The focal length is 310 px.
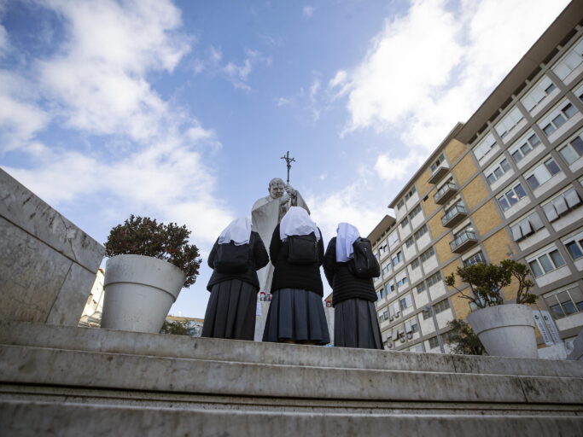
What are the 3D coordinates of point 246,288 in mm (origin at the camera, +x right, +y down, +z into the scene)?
(-487, 756, 3300)

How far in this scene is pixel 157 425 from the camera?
1.27 metres

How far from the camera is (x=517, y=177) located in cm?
2167

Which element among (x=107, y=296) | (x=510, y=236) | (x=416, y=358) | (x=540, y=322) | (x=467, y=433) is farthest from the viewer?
(x=510, y=236)

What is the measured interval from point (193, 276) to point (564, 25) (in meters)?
26.7

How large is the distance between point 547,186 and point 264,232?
2175 centimetres

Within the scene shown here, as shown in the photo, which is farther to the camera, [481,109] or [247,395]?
[481,109]

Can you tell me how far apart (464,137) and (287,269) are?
2880cm

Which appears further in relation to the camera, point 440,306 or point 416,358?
point 440,306

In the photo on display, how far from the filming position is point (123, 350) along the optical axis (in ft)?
5.43

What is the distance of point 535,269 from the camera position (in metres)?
19.4

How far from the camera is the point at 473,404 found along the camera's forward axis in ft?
5.57

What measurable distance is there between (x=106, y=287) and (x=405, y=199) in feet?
117

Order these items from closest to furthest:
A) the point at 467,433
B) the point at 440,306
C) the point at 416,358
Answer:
the point at 467,433
the point at 416,358
the point at 440,306

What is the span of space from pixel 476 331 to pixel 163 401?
154 inches

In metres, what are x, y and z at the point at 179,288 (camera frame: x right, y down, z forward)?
(-1.19, 0.74, 3.26)

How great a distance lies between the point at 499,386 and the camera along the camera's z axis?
1773 millimetres

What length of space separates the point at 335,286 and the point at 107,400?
102 inches

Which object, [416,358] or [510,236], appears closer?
[416,358]

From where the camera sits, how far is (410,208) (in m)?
33.7

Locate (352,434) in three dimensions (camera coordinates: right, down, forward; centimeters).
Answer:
(28, 99, 142)

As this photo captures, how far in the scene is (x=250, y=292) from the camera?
333 cm

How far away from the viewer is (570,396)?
1852 mm
